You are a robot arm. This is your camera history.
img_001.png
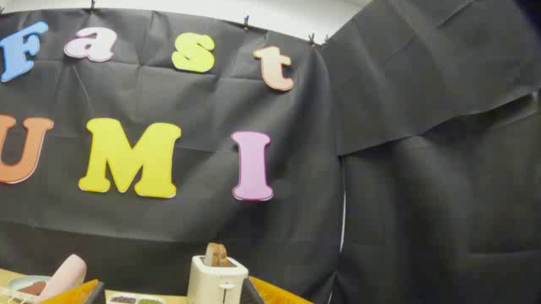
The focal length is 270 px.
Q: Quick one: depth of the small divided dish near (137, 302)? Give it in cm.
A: ~53.8 centimeters.
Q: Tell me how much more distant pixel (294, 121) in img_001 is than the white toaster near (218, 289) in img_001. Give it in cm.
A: ~64.5 centimeters.
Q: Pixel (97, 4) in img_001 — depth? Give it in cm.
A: ~95.7 centimeters.
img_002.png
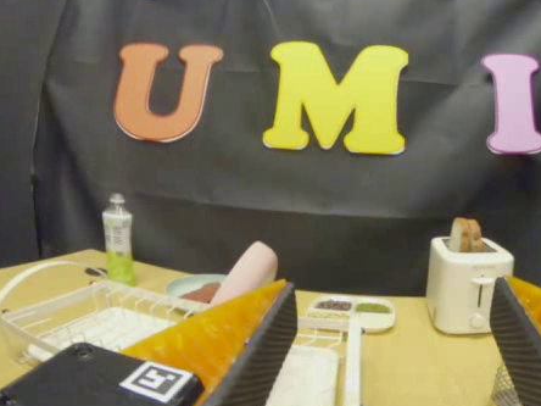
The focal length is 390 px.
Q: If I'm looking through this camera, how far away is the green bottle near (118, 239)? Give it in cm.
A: ~72.5 centimeters.
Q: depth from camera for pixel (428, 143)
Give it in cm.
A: ~88.0 centimeters.
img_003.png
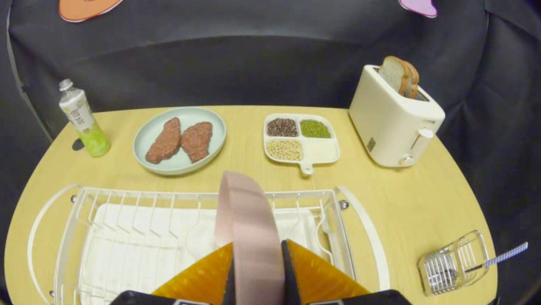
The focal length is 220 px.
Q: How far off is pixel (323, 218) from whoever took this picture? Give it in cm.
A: ~33.6 centimeters.
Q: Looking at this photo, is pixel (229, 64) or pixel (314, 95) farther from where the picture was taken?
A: Pixel (314, 95).
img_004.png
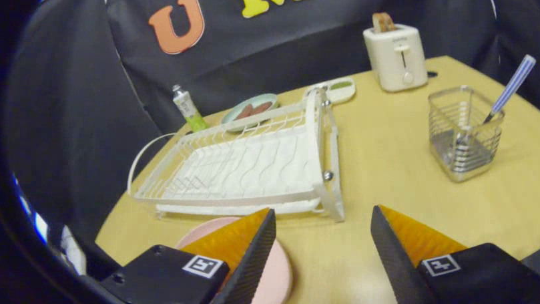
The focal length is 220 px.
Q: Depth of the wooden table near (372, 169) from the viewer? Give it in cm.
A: ~29.6 centimeters.
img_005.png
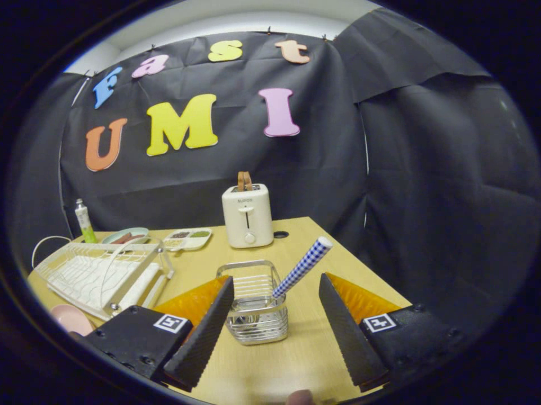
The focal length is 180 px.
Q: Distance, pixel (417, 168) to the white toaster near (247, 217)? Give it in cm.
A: ~61.3 centimeters.
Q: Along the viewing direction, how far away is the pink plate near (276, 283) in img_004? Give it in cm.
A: ~20.4 centimeters.
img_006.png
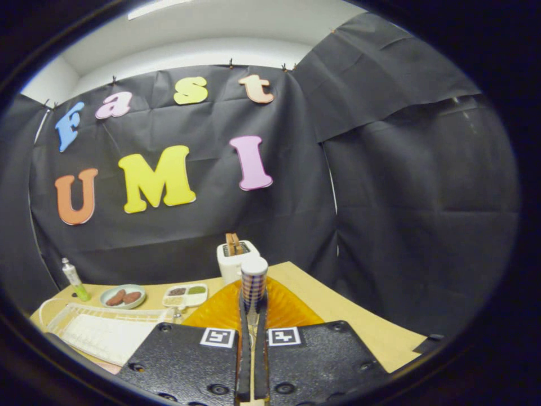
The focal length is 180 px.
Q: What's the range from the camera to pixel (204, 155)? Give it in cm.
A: ~78.5 centimeters.
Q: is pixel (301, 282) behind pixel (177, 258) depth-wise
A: Nope.
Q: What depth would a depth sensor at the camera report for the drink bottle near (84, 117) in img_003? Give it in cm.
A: ~33.3 centimeters.
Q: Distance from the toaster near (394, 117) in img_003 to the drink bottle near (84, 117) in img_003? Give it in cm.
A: ~61.6 centimeters.
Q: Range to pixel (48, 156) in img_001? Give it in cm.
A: ~69.7 centimeters.
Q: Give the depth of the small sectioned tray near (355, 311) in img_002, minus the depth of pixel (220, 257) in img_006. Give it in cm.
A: 20.1 centimeters.
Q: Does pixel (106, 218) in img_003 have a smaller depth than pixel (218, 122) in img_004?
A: Yep.
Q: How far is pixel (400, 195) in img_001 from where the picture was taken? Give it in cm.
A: ~86.8 centimeters.
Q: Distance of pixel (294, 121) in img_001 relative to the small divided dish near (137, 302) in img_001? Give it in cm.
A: ~98.0 centimeters.
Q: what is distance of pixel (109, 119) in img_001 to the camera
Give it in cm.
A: ~84.9 centimeters.
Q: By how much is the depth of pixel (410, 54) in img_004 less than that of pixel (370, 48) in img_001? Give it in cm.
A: 74.0 centimeters.
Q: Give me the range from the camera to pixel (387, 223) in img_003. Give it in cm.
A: ~34.1 centimeters.
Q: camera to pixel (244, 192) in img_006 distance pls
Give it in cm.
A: ~83.3 centimeters.
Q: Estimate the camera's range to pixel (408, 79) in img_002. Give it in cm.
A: ~88.7 centimeters.
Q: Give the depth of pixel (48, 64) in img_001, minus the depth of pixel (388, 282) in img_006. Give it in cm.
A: 14.4 centimeters.
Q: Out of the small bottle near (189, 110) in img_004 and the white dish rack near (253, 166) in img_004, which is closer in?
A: The white dish rack.
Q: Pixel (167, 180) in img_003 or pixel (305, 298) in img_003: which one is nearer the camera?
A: Pixel (305, 298) in img_003.
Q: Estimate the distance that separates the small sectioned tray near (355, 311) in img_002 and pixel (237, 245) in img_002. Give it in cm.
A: ~37.3 centimeters.
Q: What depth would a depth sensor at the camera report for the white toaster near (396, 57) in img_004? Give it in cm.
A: ~36.8 centimeters.
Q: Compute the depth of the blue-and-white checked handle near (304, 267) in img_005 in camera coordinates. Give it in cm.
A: ~13.3 centimeters.
